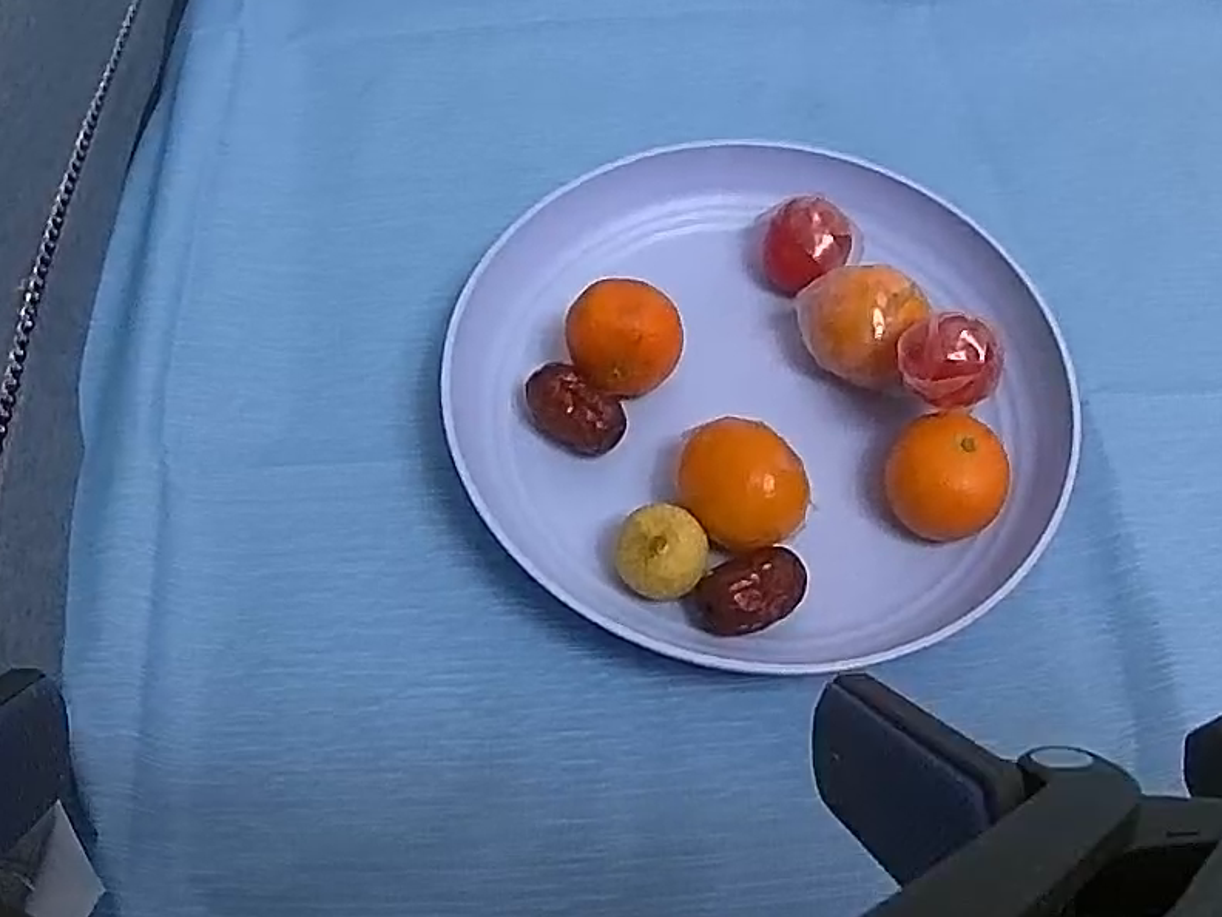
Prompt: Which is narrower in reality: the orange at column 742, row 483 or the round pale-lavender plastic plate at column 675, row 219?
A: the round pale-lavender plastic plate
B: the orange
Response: B

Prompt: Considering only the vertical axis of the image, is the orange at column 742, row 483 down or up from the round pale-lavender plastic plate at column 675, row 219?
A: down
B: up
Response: A

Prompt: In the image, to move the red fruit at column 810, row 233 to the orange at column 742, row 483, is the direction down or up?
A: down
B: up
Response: A

